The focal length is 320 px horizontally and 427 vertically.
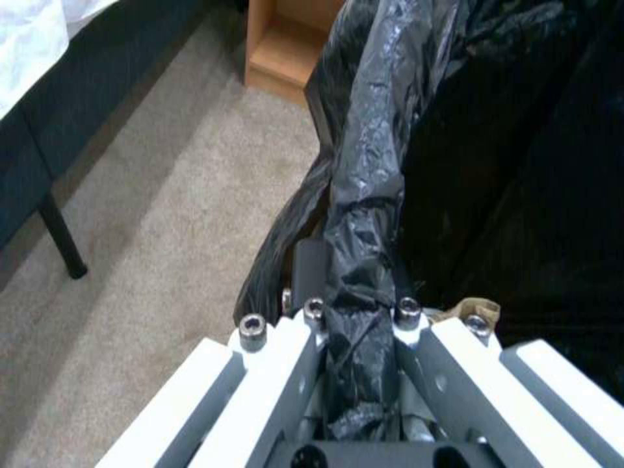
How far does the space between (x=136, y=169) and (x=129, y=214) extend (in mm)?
103

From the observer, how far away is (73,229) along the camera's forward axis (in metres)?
0.631

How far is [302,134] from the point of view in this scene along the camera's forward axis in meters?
0.948

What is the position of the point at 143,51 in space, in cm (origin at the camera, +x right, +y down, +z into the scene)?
(-31.3, -25.4, 59.3)

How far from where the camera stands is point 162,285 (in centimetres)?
62.3

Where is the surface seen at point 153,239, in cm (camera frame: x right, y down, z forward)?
(-32.9, 1.2, 66.4)

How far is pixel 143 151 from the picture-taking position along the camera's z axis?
0.770 meters

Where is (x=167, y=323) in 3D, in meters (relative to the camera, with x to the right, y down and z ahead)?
(-0.266, 0.128, 0.589)

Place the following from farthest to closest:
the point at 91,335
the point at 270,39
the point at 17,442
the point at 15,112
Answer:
the point at 270,39, the point at 91,335, the point at 17,442, the point at 15,112

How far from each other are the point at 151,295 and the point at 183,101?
18.44 inches

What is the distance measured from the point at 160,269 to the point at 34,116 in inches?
11.69

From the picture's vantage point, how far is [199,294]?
633 mm

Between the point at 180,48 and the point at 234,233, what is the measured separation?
1.875 feet

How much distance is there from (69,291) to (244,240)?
33.1 centimetres

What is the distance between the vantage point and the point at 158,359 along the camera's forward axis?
0.557 meters

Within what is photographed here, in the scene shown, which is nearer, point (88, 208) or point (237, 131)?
point (88, 208)

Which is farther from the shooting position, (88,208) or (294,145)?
(294,145)

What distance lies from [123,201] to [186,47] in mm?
513

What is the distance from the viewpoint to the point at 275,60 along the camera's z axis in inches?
38.89

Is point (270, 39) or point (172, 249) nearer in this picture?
point (172, 249)

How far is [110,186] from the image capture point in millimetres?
701

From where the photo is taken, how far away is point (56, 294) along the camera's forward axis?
566mm

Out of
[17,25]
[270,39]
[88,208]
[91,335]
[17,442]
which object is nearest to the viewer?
[17,25]
